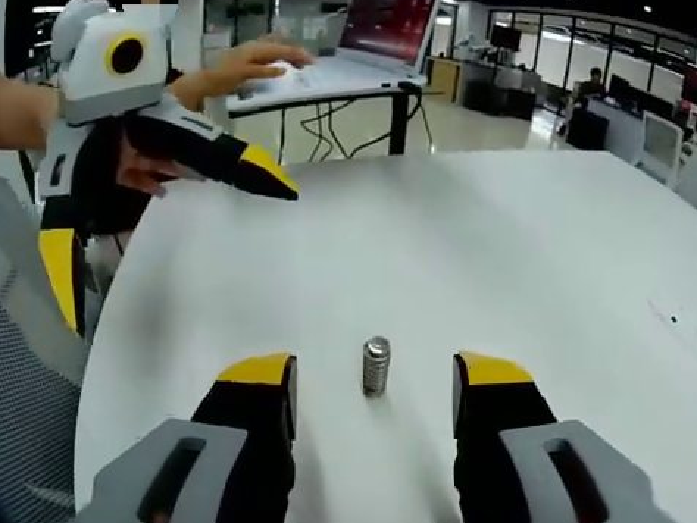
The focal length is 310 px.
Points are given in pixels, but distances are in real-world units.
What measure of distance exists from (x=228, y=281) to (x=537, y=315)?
29.5 centimetres

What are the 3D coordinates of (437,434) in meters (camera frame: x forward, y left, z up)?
(0.178, -0.056, -0.116)

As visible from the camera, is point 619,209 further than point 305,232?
Yes

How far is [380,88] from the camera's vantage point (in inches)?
13.56

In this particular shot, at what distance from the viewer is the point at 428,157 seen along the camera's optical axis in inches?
21.12

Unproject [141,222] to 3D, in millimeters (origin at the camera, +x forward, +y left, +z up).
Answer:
(363, 287, 45)

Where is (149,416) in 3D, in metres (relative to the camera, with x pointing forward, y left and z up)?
(0.173, 0.144, -0.118)

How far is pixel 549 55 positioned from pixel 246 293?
656.6 centimetres

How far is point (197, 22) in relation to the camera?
155.73 inches

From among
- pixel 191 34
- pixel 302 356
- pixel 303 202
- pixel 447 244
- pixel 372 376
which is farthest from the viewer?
pixel 191 34

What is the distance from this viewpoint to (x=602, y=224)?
1.222ft

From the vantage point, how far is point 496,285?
285 millimetres

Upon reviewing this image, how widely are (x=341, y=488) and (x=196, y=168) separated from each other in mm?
229

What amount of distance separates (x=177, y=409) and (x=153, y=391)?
27mm

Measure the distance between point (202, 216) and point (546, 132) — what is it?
506.8 centimetres

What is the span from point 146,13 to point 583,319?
426 mm

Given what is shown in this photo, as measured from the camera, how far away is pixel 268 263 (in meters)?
0.310

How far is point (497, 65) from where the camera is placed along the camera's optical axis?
3.871 metres

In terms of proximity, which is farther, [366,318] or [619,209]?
[619,209]

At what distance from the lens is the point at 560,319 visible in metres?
0.244

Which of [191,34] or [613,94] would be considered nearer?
[613,94]

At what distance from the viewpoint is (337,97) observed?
33.8 cm

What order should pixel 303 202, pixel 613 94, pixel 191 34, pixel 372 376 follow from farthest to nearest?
1. pixel 191 34
2. pixel 613 94
3. pixel 303 202
4. pixel 372 376
